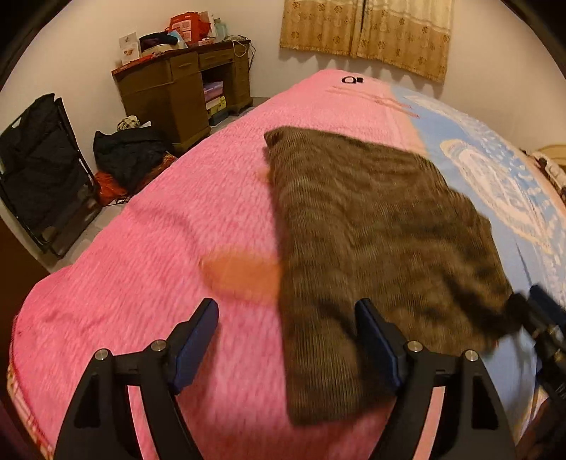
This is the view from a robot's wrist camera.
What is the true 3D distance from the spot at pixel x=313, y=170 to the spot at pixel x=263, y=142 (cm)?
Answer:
12.9 cm
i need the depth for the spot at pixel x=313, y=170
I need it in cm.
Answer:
16.2 cm
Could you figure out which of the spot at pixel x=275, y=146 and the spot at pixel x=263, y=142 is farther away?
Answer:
The spot at pixel x=263, y=142
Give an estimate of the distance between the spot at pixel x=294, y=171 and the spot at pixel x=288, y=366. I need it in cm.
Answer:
13.6 cm
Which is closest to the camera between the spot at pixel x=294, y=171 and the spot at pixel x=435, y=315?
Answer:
The spot at pixel x=435, y=315
